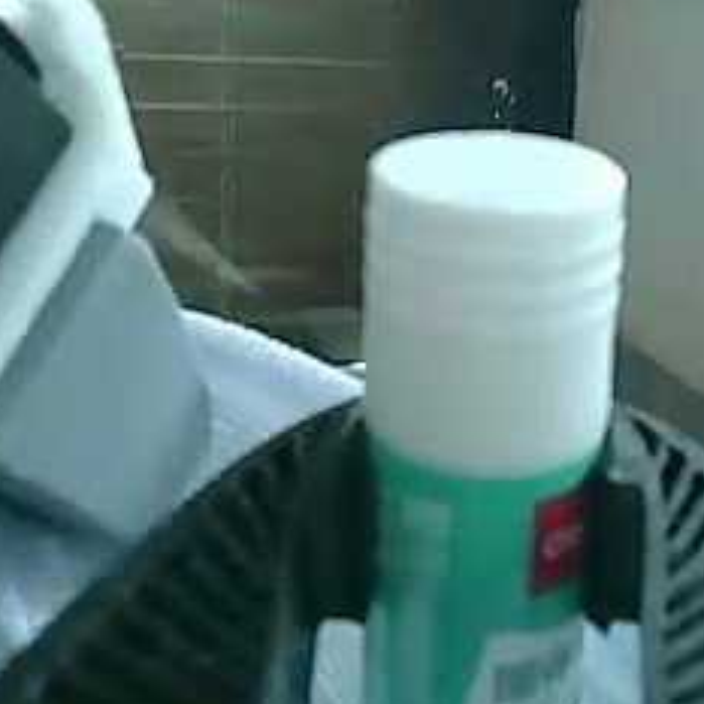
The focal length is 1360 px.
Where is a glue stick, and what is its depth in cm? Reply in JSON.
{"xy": [487, 524], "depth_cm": 11.1}
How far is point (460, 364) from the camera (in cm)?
10.7
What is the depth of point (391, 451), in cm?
11.3
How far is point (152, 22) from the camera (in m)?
0.667
